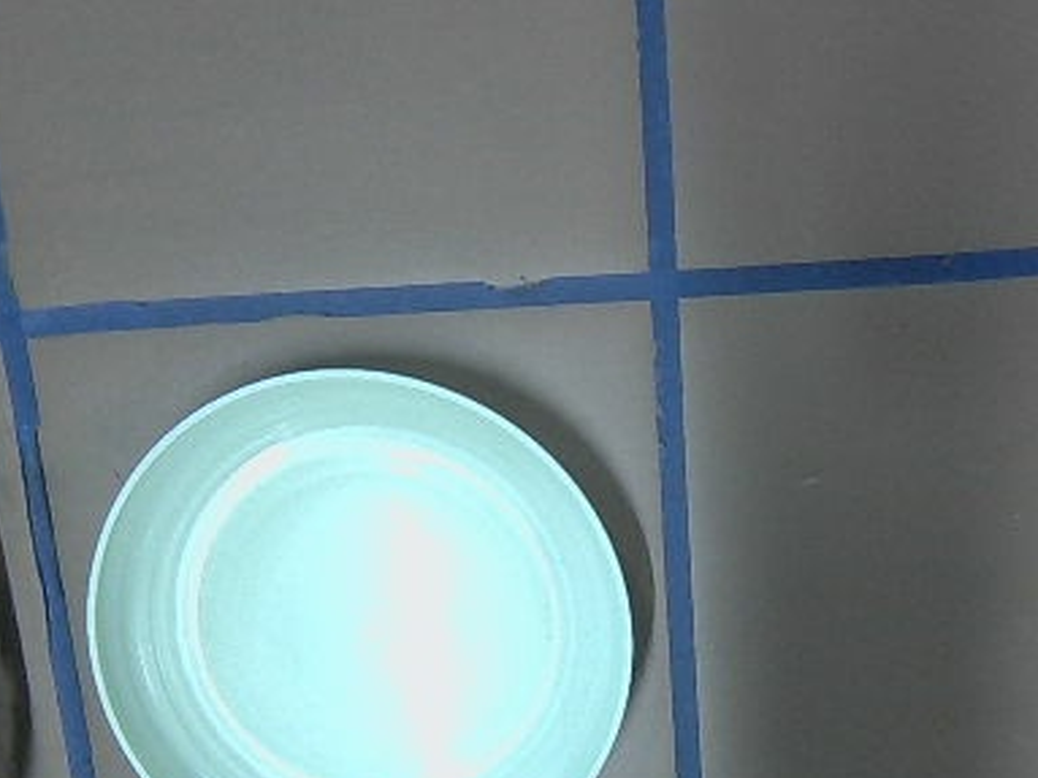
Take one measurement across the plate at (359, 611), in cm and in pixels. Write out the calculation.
Real size ≈ 19.7 cm
Opposite edges: (89, 592), (629, 665)
Size in the image = √((629 − 89)² + (665 − 592)²) = 545 px
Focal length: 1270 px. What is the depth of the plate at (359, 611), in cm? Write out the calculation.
Depth = focal length × real size ÷ size in the image = 1270 × 19.7 ÷ 545 = 45.9 cm
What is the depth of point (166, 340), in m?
0.456
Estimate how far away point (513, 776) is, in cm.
48.2
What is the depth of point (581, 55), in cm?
43.0
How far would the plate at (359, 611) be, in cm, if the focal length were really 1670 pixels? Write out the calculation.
Depth = focal length × real size ÷ size in the image = 1670 × 19.7 ÷ 545 = 60.4 cm
